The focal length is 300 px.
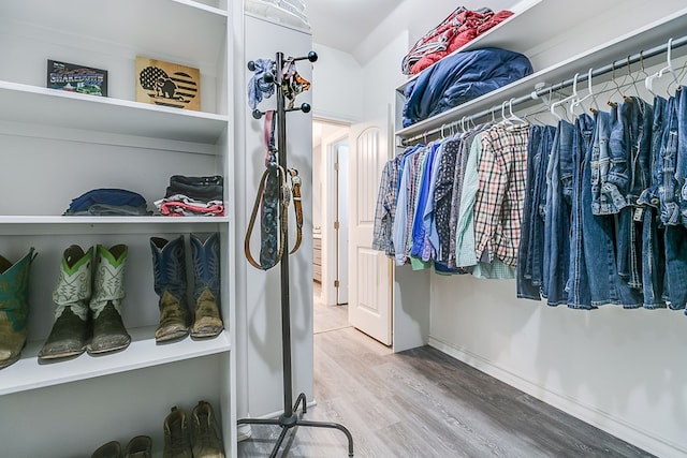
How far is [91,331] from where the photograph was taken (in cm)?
105

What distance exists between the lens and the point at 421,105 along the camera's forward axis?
1.96 metres

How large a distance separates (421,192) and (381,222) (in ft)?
1.37

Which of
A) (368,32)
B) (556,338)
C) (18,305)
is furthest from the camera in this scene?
(368,32)

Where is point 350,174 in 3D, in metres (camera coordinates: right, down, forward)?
(0.07, -0.52, 2.90)

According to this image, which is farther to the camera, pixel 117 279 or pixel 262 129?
pixel 262 129

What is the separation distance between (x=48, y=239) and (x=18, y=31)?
715 mm

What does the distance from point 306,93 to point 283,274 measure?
0.97 meters

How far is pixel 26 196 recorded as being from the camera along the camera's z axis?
106cm

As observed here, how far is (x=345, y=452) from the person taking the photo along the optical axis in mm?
1318

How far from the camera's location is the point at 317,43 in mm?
2670

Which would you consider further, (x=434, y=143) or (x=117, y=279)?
(x=434, y=143)

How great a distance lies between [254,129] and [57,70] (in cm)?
70

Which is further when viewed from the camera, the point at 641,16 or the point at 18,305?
the point at 641,16

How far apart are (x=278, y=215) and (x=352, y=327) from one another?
210cm

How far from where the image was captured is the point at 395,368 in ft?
6.90

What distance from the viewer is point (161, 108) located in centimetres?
94

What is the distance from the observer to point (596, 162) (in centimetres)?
104

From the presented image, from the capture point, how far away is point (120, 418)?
120 centimetres

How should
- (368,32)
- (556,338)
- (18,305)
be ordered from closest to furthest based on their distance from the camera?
1. (18,305)
2. (556,338)
3. (368,32)

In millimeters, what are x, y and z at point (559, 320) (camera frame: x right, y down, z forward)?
(1152, 486, 1623)

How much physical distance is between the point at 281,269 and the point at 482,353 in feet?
5.19

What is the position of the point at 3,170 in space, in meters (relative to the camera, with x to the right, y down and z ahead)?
(-1.14, -0.20, 1.03)
